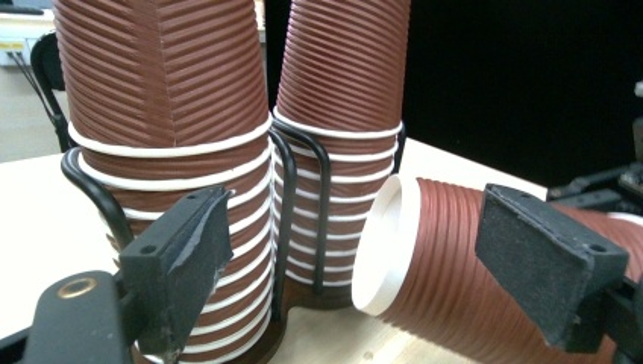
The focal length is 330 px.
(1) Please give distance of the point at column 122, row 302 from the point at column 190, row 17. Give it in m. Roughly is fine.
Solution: 0.10 metres
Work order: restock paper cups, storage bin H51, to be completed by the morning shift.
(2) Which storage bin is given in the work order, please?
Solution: Bin H51
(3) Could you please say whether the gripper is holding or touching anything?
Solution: The gripper's fingers are open around a cup lying on its side, but it doesn't look firmly gripped.
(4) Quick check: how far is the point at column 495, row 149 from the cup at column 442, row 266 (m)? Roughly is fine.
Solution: 1.12 metres
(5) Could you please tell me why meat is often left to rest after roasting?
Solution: Resting lets the juices settle back through the meat, so less runs out when it is carved.
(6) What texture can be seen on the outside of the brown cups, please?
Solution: Raised ridges, or ribbing
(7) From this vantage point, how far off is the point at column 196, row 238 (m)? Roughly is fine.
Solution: 0.08 metres
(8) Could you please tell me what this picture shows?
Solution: Two upright stacks of brown ribbed cups with white rims stand in black holders on a light table, with another brown cup lying on its side between dark gripper fingers.
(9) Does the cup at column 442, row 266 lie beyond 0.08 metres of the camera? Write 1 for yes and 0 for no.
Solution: 1
